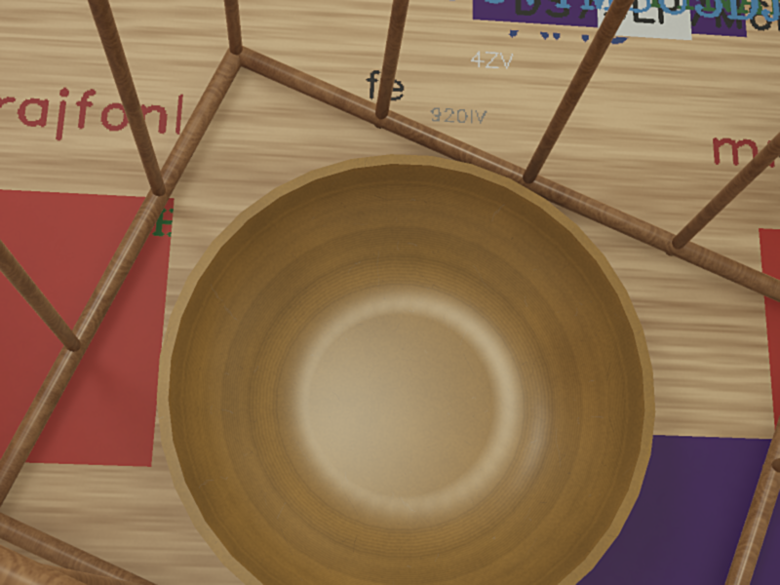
From where the picture was taken, the bowl at column 406, row 384 is about 12.6 inches away.
Going straight from pixel column 318, row 527 to the bowl at column 406, row 384 covers 1.9 inches.
Between pixel column 135, row 112 and pixel column 115, row 101, the greater distance from the camera belongs to pixel column 115, row 101.
The distance from pixel column 774, row 265 to pixel column 115, row 101 is 8.5 inches.
The photo places pixel column 459, row 529 at a depth of 12.1 inches.
Pixel column 774, row 265 is at a depth of 13.6 inches.
Pixel column 318, row 527 has a depth from the camera of 11.9 inches.
The camera's distance to pixel column 287, row 148 comes out to 13.5 inches.
